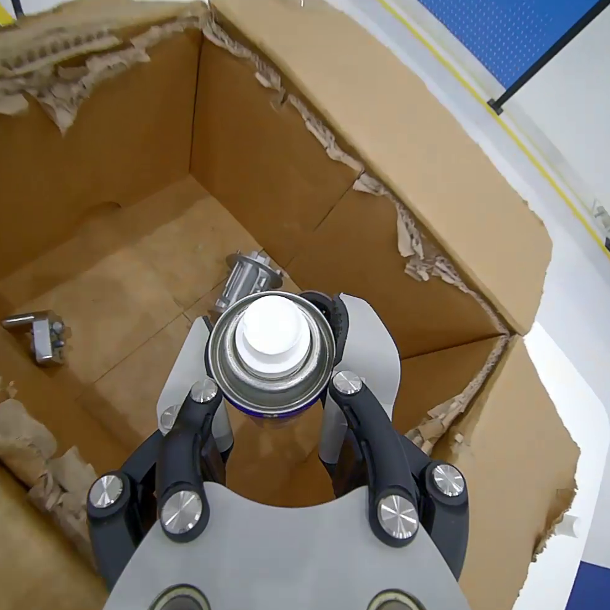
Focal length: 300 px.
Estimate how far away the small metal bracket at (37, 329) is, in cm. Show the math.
True span ≈ 4.1 cm
Opposite edges: (24, 314), (63, 358)
Span in pixels = √((63 − 24)² + (358 − 314)²) = 59 px
Distance = focal length × true span ÷ span in pixels = 300 × 4.1 ÷ 59 = 20.8 cm
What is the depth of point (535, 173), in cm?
202.7
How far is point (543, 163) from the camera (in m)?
2.12
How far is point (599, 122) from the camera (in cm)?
177.9
